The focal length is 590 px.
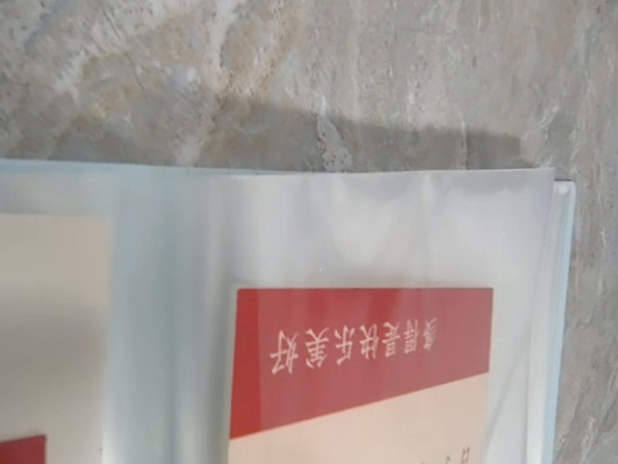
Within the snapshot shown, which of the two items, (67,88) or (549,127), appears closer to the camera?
(67,88)

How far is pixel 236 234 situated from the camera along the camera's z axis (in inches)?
5.14

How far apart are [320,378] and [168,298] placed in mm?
54

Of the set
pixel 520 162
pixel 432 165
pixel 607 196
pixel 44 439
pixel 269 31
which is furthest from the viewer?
pixel 607 196

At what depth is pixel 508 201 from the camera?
242 millimetres

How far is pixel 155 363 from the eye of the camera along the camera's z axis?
117 mm

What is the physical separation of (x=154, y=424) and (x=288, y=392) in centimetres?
3.8

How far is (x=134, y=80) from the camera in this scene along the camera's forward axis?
5.17 inches

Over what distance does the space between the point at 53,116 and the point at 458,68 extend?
15.9 centimetres

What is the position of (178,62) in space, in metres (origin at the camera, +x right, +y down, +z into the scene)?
(-0.032, -0.038, 0.139)

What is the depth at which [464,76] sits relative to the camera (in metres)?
0.233

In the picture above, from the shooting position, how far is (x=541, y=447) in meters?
0.316

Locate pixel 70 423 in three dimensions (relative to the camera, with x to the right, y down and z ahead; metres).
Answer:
(-0.045, 0.033, 0.104)

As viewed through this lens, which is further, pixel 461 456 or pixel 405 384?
pixel 461 456

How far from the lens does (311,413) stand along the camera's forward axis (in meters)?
0.153

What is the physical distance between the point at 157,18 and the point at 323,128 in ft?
0.202

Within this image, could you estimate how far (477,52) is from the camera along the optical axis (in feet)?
0.786

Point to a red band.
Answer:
(355,353)
